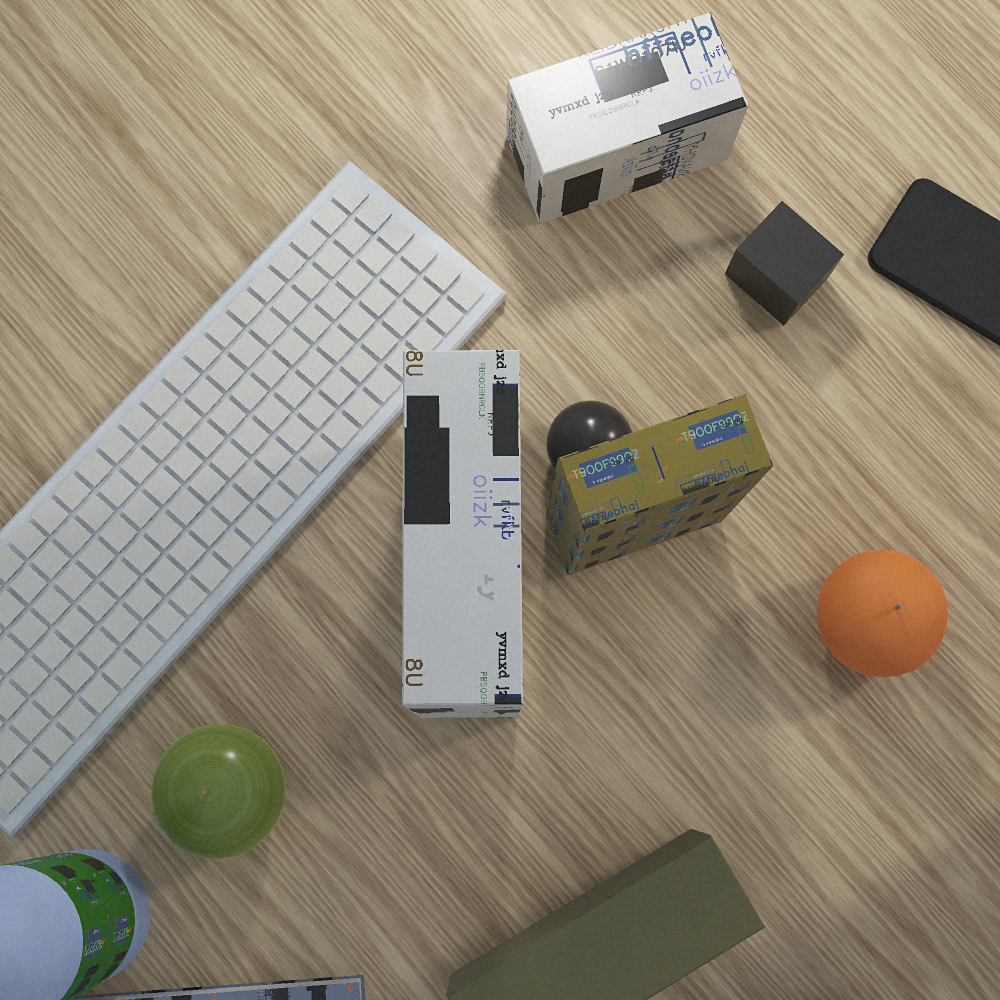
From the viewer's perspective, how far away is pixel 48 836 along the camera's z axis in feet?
2.98

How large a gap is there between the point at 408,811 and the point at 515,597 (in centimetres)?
22.8

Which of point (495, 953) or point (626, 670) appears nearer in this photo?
point (495, 953)

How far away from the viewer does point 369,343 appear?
942 mm

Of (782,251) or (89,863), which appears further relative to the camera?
(782,251)

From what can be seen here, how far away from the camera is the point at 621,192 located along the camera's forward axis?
969 millimetres

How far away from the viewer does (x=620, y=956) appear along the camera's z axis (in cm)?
81.4

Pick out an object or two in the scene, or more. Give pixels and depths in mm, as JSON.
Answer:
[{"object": "box", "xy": [624, 117], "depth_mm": 897}]

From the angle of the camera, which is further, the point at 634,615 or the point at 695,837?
the point at 634,615

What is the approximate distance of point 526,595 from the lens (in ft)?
3.06

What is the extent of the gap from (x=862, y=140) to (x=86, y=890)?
0.64 meters

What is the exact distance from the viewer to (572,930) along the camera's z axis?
2.677 feet

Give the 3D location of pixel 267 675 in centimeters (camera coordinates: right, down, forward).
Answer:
(-13.8, 10.4, 92.5)

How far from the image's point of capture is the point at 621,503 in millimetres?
762

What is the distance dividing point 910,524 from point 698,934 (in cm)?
28.7

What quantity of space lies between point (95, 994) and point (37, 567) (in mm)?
249

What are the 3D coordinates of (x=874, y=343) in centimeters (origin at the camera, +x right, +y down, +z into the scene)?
(23.2, -9.7, 96.1)

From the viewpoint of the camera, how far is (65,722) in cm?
90.3
